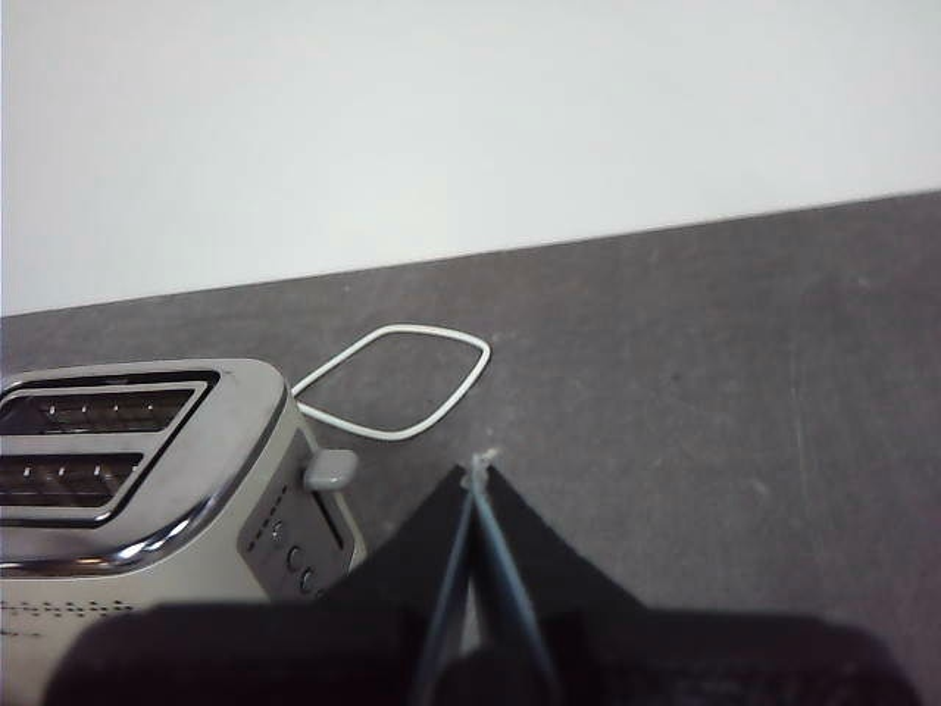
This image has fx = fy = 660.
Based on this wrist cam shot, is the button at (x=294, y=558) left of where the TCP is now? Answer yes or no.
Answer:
yes
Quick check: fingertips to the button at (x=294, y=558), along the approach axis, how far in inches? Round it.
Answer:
7 inches or so.
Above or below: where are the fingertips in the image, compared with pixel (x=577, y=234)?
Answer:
The fingertips appear below pixel (x=577, y=234) in the image.
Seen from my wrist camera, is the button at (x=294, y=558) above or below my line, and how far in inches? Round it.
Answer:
Offset is 7 inches down.
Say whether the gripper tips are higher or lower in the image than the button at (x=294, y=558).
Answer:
In the image, the gripper tips appear higher than the button at (x=294, y=558).
